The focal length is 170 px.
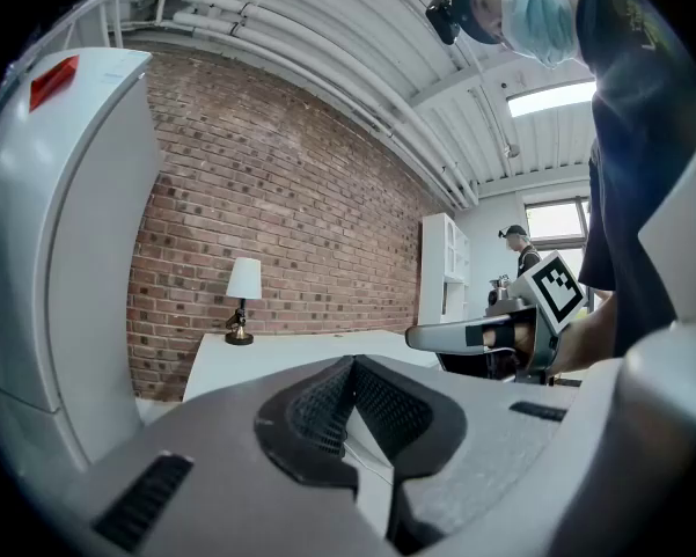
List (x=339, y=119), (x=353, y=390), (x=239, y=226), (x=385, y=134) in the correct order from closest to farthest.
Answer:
(x=353, y=390), (x=239, y=226), (x=339, y=119), (x=385, y=134)

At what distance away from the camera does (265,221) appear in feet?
2.956

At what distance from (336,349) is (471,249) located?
2.721 m

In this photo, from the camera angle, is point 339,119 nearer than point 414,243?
Yes

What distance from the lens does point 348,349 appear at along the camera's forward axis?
0.887m

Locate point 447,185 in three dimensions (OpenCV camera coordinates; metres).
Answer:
(1.406, -1.302, 2.086)

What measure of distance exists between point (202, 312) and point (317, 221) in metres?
0.845

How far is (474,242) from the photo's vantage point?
7.976 feet

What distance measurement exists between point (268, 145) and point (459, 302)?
2545 millimetres

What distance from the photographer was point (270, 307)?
927mm

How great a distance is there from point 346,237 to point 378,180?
0.706 metres

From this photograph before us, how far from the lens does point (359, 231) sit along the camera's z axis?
4.363 ft

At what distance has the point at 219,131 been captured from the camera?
2.221 feet

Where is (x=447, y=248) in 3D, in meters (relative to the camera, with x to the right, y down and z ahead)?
(1.037, -0.309, 1.661)

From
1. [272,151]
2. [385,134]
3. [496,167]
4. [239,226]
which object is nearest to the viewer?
[239,226]

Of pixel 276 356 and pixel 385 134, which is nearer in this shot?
pixel 276 356

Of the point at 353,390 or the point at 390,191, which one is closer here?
the point at 353,390

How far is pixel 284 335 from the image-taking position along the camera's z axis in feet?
3.169

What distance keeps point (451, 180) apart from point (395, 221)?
117.4 cm

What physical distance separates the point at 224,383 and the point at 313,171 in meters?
1.233

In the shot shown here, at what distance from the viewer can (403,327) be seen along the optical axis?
170.0 centimetres

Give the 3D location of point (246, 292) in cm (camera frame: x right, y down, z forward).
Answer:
(-43.9, 6.2, 69.6)

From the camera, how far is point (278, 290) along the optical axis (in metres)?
0.958
